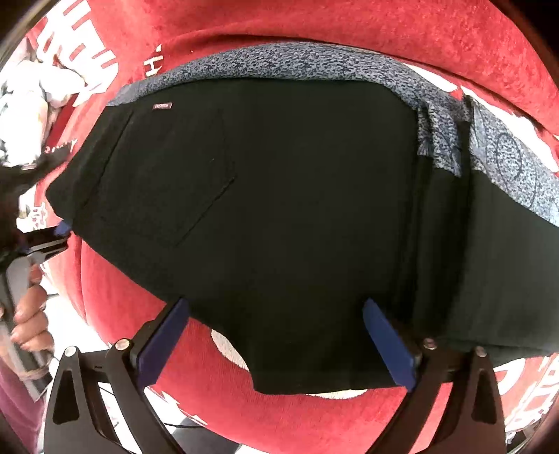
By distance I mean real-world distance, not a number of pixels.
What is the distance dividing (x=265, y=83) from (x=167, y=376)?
0.906 feet

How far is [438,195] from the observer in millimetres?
94

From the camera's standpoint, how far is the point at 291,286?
0.399 feet

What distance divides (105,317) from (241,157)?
0.871 ft

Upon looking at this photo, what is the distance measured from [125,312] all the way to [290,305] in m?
0.20

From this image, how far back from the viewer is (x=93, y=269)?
0.20m

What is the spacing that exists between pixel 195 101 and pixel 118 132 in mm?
108

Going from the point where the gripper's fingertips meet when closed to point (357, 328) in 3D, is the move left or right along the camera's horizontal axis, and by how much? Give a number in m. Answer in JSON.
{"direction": "right", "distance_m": 0.046}

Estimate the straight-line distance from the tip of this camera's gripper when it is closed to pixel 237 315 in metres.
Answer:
0.03

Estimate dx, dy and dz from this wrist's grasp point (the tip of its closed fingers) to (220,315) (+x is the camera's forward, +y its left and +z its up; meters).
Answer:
(0.004, 0.038, -0.015)

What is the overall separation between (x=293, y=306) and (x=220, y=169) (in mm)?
98

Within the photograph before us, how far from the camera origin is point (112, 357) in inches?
2.12

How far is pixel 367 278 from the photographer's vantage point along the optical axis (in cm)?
11.1

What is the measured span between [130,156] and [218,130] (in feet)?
0.32

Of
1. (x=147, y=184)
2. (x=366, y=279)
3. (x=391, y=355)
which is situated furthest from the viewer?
(x=147, y=184)

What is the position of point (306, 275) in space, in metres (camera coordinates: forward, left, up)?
(0.119, -0.017, -0.021)

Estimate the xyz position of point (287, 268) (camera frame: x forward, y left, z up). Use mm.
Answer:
(122, -6, -18)

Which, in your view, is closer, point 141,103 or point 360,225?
point 360,225

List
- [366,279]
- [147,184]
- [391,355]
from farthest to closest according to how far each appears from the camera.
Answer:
[147,184]
[366,279]
[391,355]

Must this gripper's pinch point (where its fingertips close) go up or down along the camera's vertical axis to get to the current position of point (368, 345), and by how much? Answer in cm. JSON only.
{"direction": "down", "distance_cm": 2.9}

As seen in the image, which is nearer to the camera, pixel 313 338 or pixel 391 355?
pixel 391 355

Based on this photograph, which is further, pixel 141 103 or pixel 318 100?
pixel 141 103

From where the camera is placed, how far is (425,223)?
9.8cm

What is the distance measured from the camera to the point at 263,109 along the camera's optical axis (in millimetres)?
129

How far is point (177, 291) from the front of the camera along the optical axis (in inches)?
5.62

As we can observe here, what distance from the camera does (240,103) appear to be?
0.13 metres

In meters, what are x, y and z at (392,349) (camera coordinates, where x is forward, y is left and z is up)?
(0.073, -0.049, -0.047)
